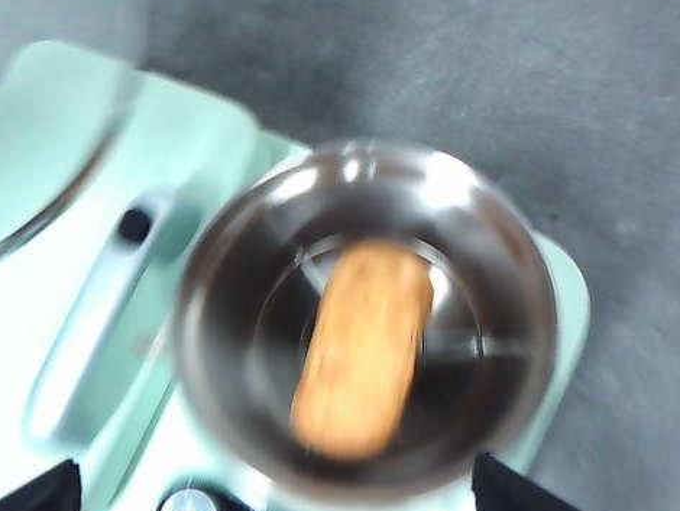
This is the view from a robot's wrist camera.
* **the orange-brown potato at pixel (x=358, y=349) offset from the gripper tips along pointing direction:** 0.14 meters
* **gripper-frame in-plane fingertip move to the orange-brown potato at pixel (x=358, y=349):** 0.03 meters right, 0.03 meters down
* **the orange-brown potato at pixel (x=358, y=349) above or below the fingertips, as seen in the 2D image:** above
